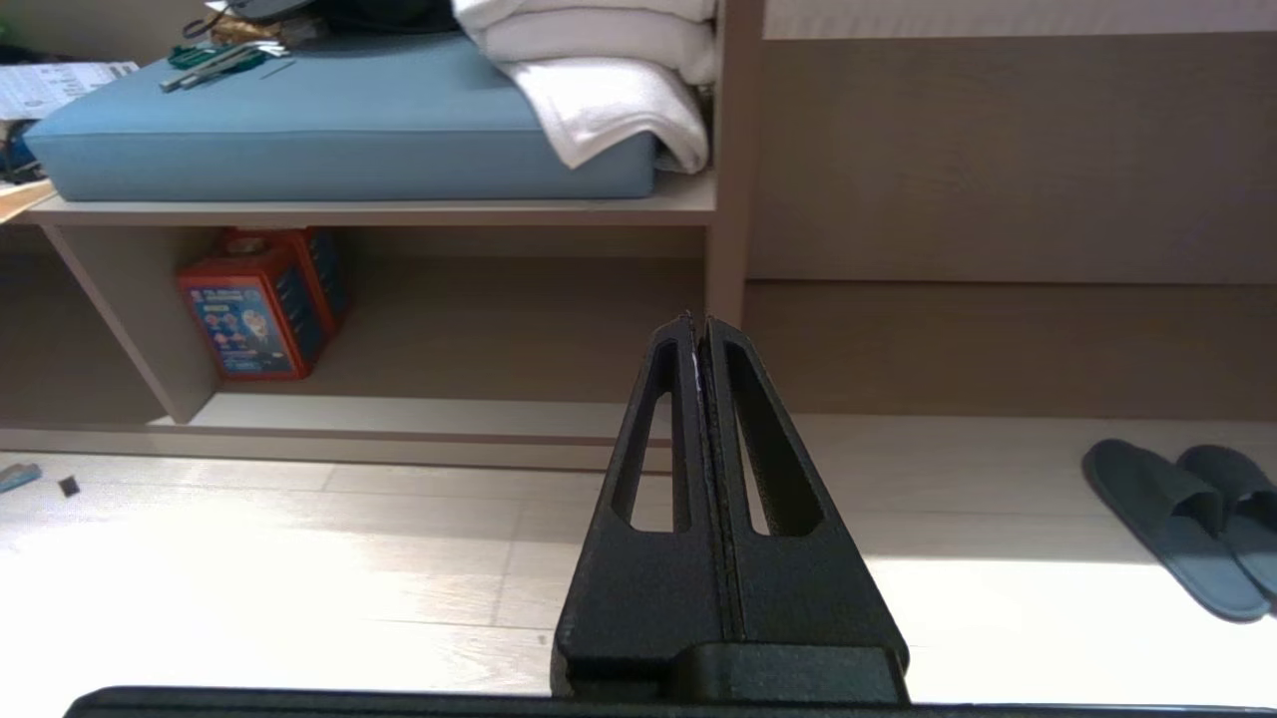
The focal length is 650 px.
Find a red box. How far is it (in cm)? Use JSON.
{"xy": [245, 292], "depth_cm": 94.2}
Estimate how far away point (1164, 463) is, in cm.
88.8
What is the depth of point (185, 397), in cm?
96.9
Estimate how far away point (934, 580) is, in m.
0.824
